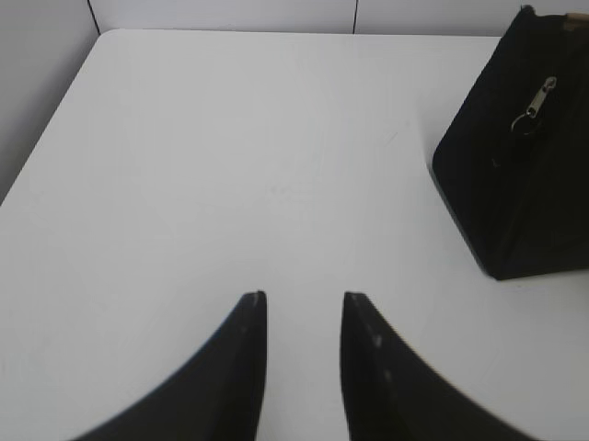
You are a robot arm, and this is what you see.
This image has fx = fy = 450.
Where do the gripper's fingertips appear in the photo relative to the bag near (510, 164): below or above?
Below.
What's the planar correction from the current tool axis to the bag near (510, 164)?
16.3 cm right, then 2.5 cm down.
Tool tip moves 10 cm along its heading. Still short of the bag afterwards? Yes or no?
Yes.
